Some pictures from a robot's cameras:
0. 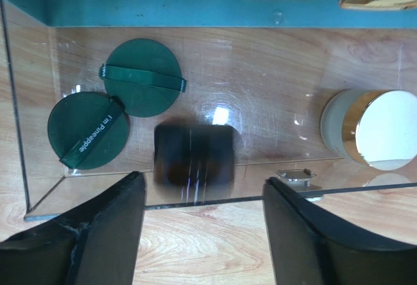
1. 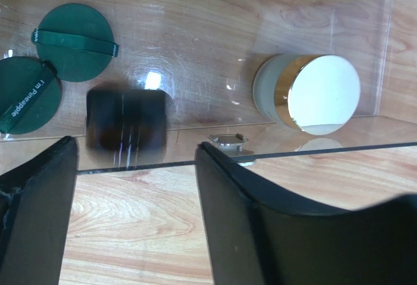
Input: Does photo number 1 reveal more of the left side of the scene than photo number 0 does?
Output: no
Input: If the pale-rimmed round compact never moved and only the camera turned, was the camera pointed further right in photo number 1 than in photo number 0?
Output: yes
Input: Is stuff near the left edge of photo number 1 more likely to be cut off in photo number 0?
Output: no
